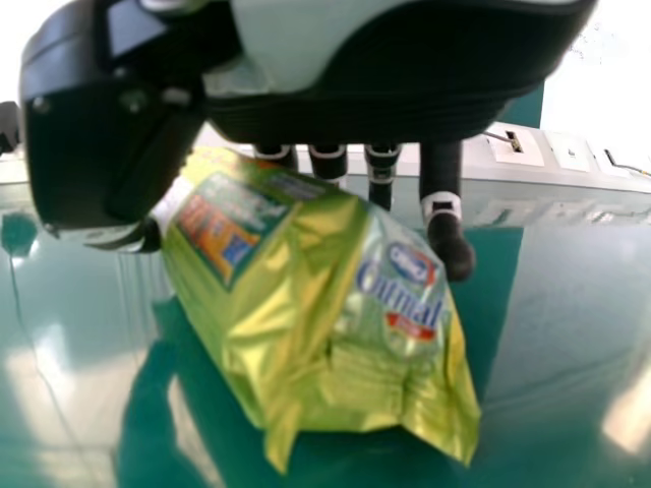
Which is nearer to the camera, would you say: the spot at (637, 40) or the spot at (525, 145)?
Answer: The spot at (525, 145).
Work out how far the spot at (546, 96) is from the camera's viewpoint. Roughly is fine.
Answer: 733 mm.
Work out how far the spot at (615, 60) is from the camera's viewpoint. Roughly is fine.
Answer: 758 mm.
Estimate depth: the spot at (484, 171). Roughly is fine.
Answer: 592 mm.
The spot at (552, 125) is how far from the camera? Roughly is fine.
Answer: 757 mm.
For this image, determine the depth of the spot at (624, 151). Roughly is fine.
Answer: 771 mm.
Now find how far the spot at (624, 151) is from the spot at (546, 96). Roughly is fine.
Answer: 259 mm.
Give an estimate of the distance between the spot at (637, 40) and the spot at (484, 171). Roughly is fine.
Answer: 717 mm.
